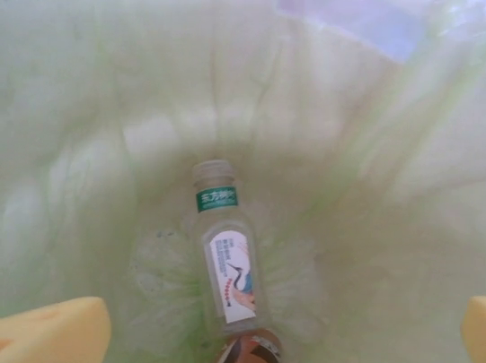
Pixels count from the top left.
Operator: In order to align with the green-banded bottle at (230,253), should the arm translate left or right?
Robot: left
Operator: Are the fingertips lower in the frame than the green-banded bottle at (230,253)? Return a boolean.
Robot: true
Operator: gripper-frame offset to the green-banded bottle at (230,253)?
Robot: 4.8 cm left, 13.0 cm down and 19.7 cm forward
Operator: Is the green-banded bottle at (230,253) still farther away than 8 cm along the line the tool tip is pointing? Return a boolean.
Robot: true
